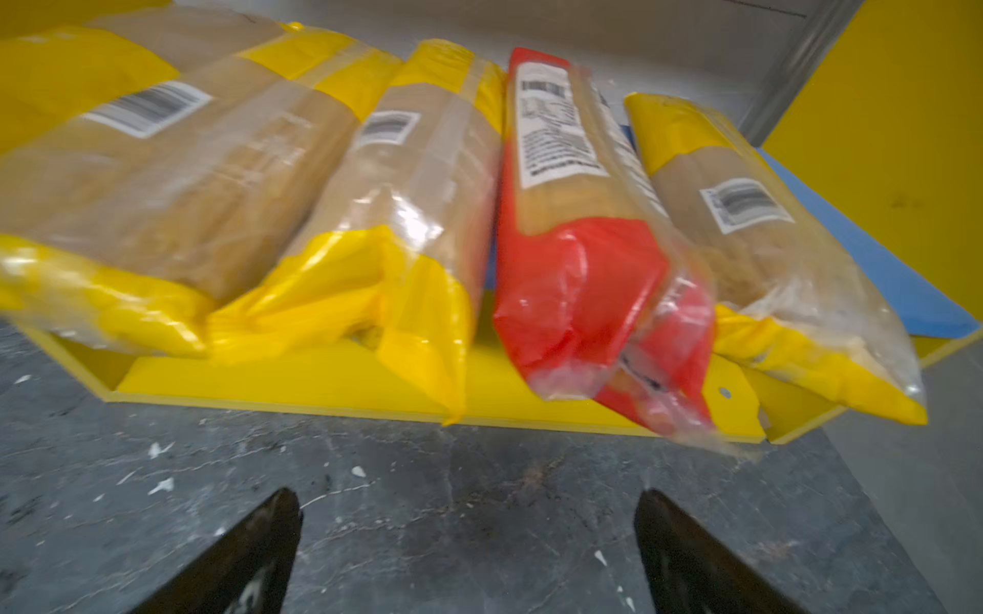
<question>How far would the fingers have to move in a straight line to touch the red-ended bag at x=605, y=297 in cm?</question>
<answer>6.6</answer>
<question>gripper to the yellow-ended spaghetti bag at x=807, y=323: go left or go right?</question>
<answer>right</answer>
<question>How much should the hand move up or down, in its own frame, to line up with the yellow bag at x=155, y=201 in cm? Use signs: + is down.</question>
<answer>-6.9</answer>
<question>Test item: indicate whether the yellow bag at x=155, y=201 is located left or right of the gripper.</question>
<answer>left</answer>
<question>Is the yellow bag at x=155, y=201 still farther away than 2 cm along the line the tool tip is pointing? True or false?</question>
<answer>true</answer>
<question>The yellow-ended spaghetti bag at x=807, y=323: how far above or below the gripper axis, as the wrist camera sees it in cm? Use signs: + is down.</question>
<answer>-3.0</answer>
<question>What's the approach-axis offset to the yellow-ended spaghetti bag at x=807, y=323 from the fingertips in cm?</question>
<answer>4.0</answer>
